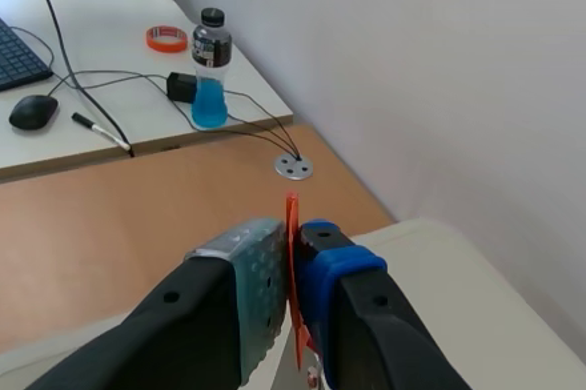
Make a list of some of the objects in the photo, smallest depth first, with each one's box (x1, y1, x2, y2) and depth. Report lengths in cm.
plastic bottle: [192, 8, 232, 129]; 89.5 cm
black computer mouse: [9, 95, 59, 130]; 90.6 cm
black power adapter: [166, 72, 197, 104]; 102.3 cm

